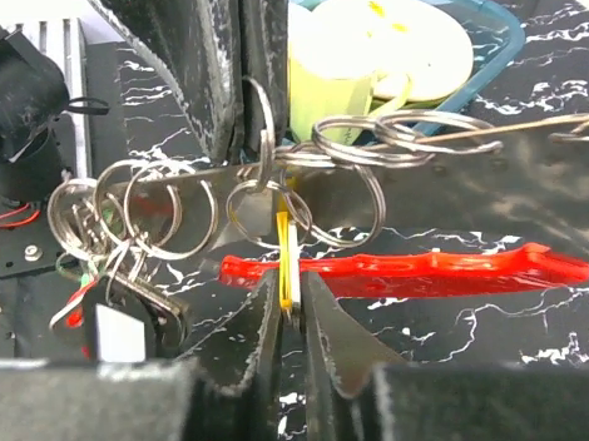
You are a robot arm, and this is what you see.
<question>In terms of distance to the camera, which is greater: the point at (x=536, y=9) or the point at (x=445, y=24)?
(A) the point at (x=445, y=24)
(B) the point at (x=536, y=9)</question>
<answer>B</answer>
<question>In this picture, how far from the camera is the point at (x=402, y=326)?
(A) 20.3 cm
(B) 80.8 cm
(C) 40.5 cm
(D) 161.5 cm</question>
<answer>C</answer>
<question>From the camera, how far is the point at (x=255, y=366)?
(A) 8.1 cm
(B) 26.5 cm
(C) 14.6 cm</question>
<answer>A</answer>
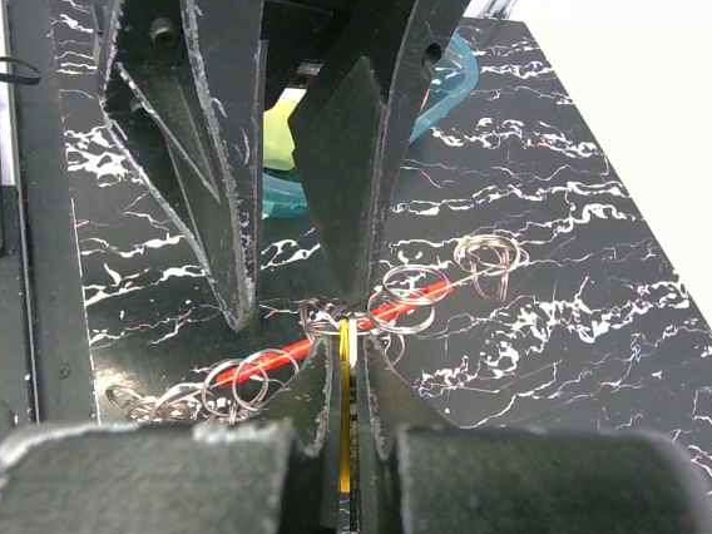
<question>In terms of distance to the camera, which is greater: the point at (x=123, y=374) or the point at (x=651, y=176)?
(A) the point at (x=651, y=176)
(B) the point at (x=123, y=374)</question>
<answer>A</answer>
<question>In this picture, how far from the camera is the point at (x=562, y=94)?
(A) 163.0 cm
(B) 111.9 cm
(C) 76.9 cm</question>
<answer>C</answer>
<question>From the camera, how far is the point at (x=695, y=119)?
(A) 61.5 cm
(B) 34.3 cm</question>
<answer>A</answer>
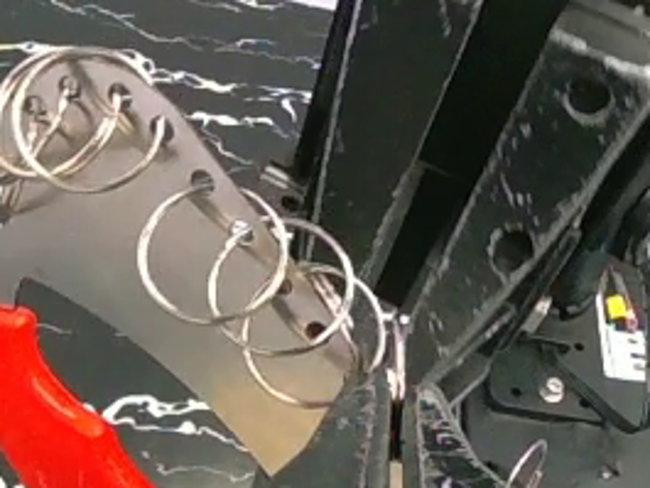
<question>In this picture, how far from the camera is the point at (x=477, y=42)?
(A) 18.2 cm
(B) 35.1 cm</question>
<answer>A</answer>
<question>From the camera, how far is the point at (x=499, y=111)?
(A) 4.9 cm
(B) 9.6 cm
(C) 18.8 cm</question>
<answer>C</answer>
